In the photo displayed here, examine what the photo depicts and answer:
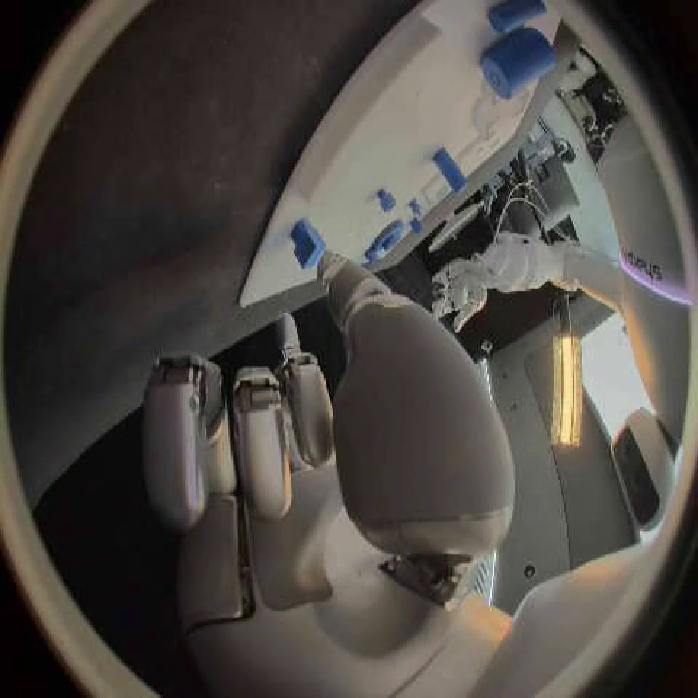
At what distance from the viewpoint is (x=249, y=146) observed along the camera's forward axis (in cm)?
6.7

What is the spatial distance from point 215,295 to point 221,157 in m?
0.10

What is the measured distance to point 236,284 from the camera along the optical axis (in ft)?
0.50

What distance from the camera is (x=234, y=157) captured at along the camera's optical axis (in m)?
0.07

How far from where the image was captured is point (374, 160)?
0.11m

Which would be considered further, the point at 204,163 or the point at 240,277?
the point at 240,277

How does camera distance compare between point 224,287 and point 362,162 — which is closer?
point 362,162

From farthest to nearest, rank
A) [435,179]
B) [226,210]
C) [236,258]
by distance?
[435,179]
[236,258]
[226,210]

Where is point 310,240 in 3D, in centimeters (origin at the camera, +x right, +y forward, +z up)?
(-2.4, 13.1, 6.2)

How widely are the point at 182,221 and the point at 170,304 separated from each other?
5.9cm

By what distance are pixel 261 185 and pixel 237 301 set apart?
11.1cm

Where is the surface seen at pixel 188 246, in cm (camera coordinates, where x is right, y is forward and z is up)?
(-8.9, 8.5, 4.7)

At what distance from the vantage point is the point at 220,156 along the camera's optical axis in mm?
61

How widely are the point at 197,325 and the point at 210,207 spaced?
0.10 meters

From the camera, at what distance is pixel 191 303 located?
123 millimetres

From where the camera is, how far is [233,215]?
0.10m

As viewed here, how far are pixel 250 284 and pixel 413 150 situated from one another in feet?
0.54

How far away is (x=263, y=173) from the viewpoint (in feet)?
0.29

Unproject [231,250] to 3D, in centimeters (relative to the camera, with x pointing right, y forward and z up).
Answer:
(-7.9, 11.8, 5.5)

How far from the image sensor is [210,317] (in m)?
0.16

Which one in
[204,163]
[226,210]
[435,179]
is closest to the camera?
[204,163]
